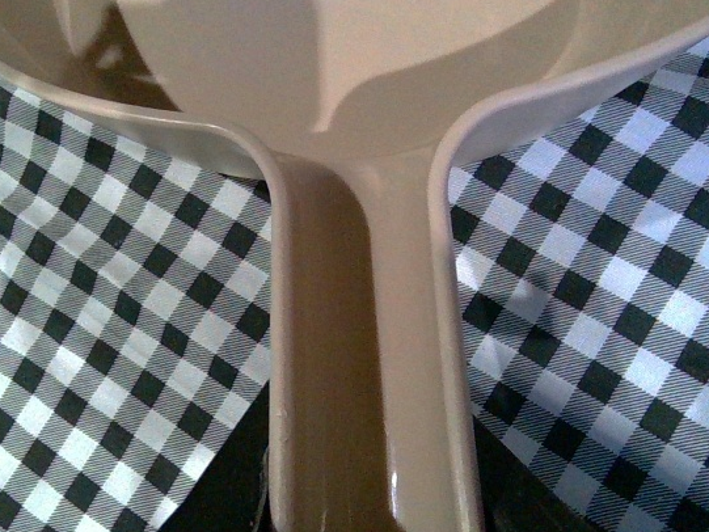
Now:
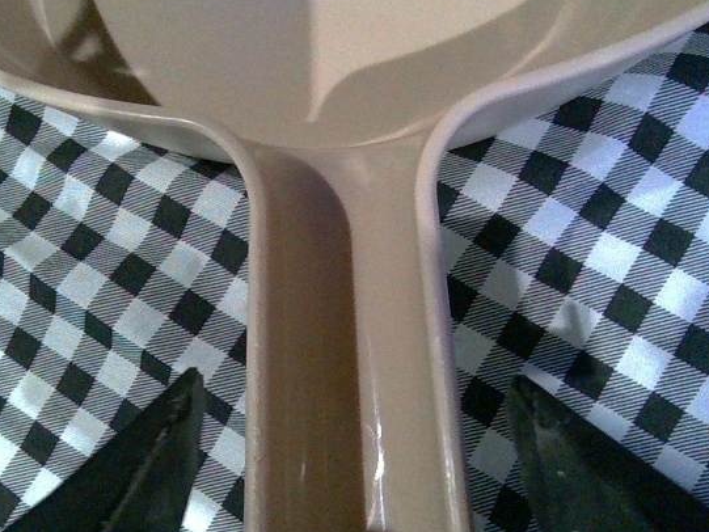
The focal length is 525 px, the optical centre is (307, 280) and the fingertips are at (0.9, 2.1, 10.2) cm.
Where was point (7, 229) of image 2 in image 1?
[59, 222]
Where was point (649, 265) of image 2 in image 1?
[653, 286]
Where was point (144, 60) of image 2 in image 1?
[166, 68]
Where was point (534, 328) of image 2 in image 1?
[552, 340]
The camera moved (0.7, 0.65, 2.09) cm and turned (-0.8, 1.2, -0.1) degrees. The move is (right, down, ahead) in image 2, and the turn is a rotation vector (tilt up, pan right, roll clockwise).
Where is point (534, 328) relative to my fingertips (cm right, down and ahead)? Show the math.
Same point in image 1: (552, 340)
Lens distortion: small
Corrected for the turn = (552, 340) rotated by (0.8, -1.2, 0.1) degrees = (538, 332)
Disparity in x = 538 - 534 = 4 px, too small to triangulate
Depth by eye ≈ 13.8 cm
Right of the camera = (x - centre x) · depth / focal length = (534 - 307) · 13.8 / 525 = 6.0 cm
Down from the camera = (y - centre y) · depth / focal length = (328 - 280) · 13.8 / 525 = 1.3 cm
Offset = (right, down, depth) - fingertips = (6.0, 1.3, 13.8) - (0.9, 2.1, 10.2) = (5.1, -0.8, 3.6) cm
If I closed now, would that point be between the fingertips? no
